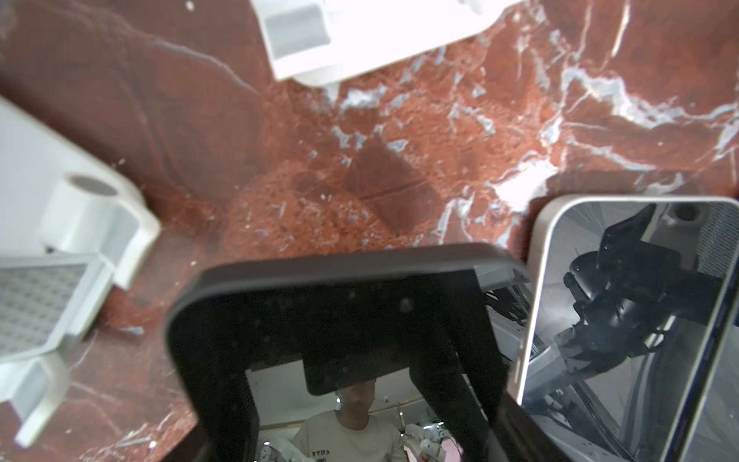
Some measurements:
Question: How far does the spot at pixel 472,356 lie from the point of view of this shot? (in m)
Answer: 0.069

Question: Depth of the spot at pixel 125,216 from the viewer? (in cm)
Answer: 6.6

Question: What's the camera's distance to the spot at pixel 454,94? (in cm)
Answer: 8.2

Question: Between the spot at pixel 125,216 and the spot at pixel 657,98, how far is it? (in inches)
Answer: 6.5

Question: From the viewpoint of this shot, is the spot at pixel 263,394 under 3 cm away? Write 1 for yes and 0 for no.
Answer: 0

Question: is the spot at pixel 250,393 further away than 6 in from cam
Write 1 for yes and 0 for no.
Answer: 0

